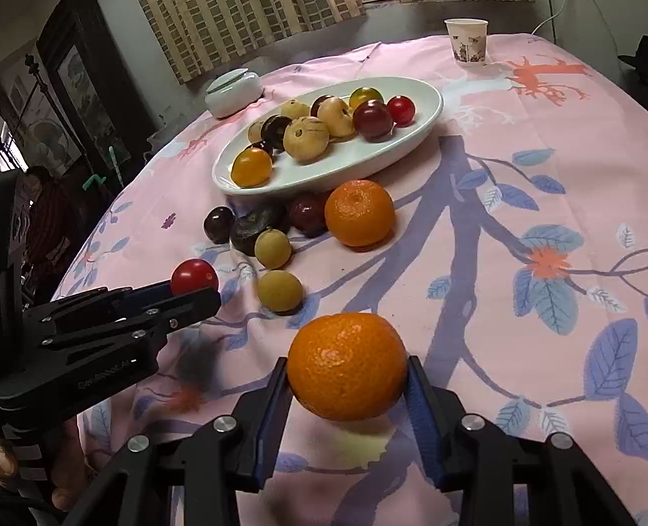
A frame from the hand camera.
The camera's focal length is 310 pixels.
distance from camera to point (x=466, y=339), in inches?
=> ~5.4 in.
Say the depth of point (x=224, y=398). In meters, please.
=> ~0.158 m.
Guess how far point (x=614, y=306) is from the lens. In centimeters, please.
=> ~10.4 cm.
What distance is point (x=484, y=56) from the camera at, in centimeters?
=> ~37.8 cm.
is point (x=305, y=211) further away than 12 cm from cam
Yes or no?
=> Yes.
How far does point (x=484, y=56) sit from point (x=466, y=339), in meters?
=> ~0.497 m.
